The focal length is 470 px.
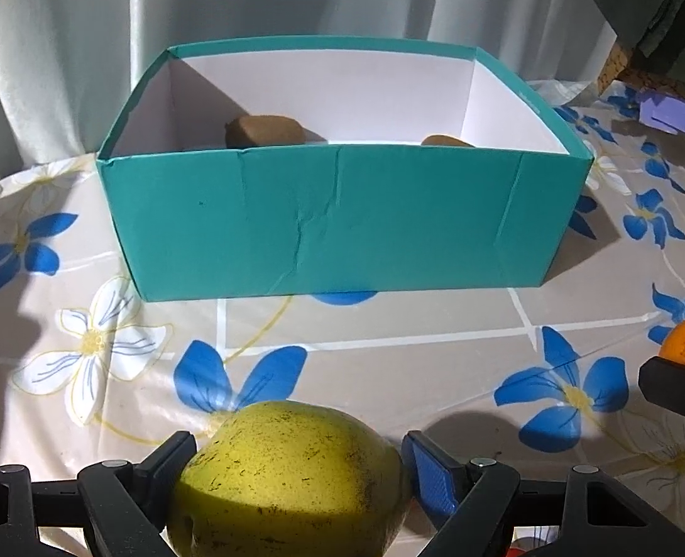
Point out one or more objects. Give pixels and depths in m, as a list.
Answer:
- large yellow speckled fruit (289, 483): 0.095 m
- teal box (339, 225): 0.266 m

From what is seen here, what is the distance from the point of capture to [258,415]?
4.41 inches

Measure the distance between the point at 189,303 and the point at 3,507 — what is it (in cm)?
22.9

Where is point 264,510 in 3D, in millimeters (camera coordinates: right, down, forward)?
(-16, 49, 91)

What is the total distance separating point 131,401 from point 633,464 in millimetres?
301

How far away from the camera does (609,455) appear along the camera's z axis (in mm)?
234

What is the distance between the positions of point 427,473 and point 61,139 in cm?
46.3

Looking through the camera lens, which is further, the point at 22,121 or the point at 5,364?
the point at 22,121

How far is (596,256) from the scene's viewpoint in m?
0.359

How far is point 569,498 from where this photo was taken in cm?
7.8

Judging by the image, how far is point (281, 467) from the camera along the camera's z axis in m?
0.097

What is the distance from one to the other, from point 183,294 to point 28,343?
114mm

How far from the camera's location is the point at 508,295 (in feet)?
1.044

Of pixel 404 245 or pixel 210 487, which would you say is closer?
pixel 210 487

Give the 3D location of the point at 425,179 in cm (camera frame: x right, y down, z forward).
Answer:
(4.5, -5.4, 24.8)

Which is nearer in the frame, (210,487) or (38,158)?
(210,487)

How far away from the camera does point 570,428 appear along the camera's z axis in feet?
0.808

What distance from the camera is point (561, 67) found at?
617mm
